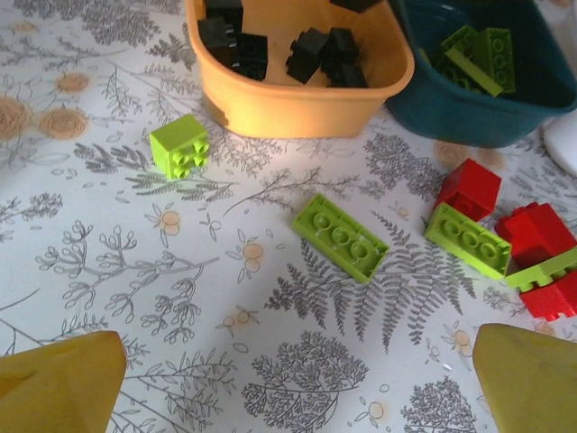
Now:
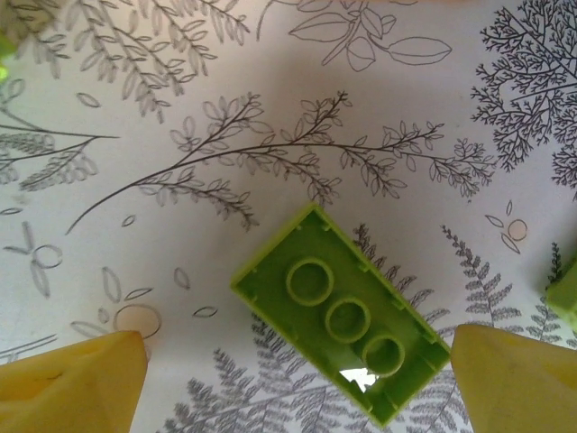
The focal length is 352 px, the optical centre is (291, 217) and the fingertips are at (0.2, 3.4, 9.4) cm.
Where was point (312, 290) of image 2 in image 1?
[324, 225]
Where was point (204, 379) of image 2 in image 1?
[284, 277]
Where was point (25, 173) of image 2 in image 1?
[207, 196]
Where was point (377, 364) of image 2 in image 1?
[358, 254]
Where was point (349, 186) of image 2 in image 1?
[329, 197]
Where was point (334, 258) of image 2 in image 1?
[330, 213]
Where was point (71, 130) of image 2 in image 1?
[223, 181]
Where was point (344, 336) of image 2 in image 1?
[341, 242]
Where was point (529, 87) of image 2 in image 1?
[387, 162]
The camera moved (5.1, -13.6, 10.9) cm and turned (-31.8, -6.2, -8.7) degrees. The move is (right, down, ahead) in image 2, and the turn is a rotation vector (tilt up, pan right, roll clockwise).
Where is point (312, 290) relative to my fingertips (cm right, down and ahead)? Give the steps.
In image 1: (324, 225)
Lens distortion: small
Corrected for the turn = (324, 225) rotated by (31.8, 6.2, 8.7) degrees = (387, 18)
Parallax in y = 18 - 290 = -272 px
Pixels from centre = 18 - 217 = -199 px
Depth = (focal length * move down - pixels from centre * move ahead) / parallax = (352 * (-13.6) - (-199) * 10.9) / (-272) = (-4787.2 - (-2169.1)) / (-272) = -2618.1 / (-272) = 9.6 cm
Right of the camera = (x - centre x) * depth / focal length = (312 - 291) * 9.6 / 352 = 0.6 cm
Down from the camera = (y - centre y) * depth / focal length = (290 - 217) * 9.6 / 352 = 2.0 cm
Offset = (right, down, depth) - fingertips = (0.6, 2.0, 9.6) - (0.2, 3.4, 9.4) = (0.4, -1.4, 0.2) cm
Would the fingertips close on that exact spot? maybe
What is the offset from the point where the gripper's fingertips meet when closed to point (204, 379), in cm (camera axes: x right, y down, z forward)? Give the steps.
In image 1: (284, 277)
Lens distortion: small
Corrected for the turn = (284, 277) rotated by (31.8, 6.2, 8.7) degrees = (330, 76)
Parallax in y = 76 - 379 = -303 px
Pixels from centre = 76 - 217 = -141 px
Depth = (focal length * move down - pixels from centre * move ahead) / parallax = (352 * (-13.6) - (-141) * 10.9) / (-303) = (-4787.2 - (-1536.9)) / (-303) = -3250.3 / (-303) = 10.7 cm
Right of the camera = (x - centre x) * depth / focal length = (204 - 291) * 10.7 / 352 = -2.6 cm
Down from the camera = (y - centre y) * depth / focal length = (379 - 217) * 10.7 / 352 = 4.9 cm
Offset = (right, down, depth) - fingertips = (-2.6, 4.9, 10.7) - (0.2, 3.4, 9.4) = (-2.8, 1.5, 1.3) cm
Would the fingertips close on that exact spot? no
